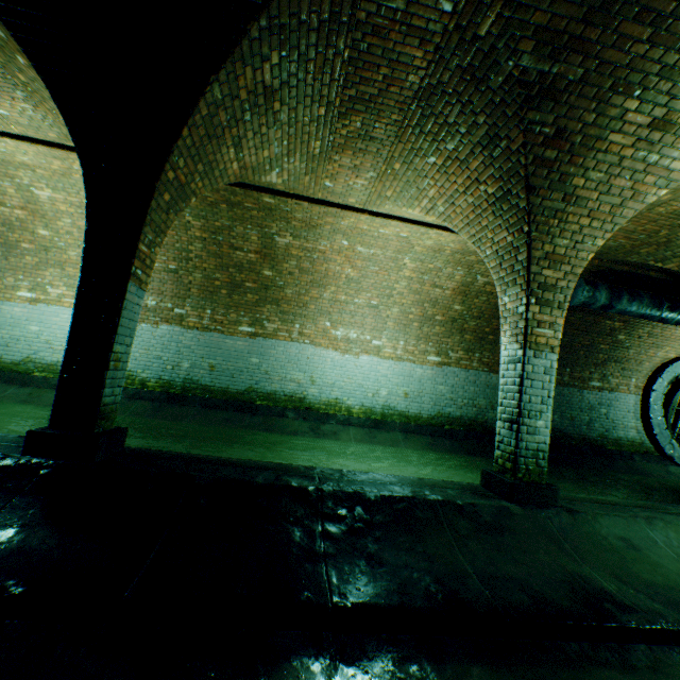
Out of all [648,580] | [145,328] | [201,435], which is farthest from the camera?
[145,328]

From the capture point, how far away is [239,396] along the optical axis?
8.40m

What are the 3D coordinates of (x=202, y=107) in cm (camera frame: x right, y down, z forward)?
(-137, -231, 338)

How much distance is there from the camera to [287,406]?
8.55 m

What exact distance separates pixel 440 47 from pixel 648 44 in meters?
1.73

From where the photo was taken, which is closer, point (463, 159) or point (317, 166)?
point (463, 159)

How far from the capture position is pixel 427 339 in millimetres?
9203

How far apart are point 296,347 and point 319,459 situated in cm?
305

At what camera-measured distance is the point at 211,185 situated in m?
4.51

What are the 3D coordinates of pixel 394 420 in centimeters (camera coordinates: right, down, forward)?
(144, 211, 895)

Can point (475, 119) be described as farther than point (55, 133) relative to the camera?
No

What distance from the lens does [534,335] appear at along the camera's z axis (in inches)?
165

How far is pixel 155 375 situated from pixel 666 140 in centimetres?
953

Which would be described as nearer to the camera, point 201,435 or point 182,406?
point 201,435

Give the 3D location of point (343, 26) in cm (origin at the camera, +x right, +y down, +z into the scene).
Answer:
(3, -293, 317)

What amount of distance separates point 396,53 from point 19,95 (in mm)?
5221

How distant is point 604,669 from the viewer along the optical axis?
2.18m

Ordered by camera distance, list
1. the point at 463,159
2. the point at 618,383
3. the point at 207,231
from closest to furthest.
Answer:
the point at 463,159 → the point at 207,231 → the point at 618,383

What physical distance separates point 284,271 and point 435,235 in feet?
11.9

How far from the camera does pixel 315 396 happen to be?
28.5 ft

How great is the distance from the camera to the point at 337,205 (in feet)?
21.0

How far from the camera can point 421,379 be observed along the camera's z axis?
30.0ft

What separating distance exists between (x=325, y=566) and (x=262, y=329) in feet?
21.6
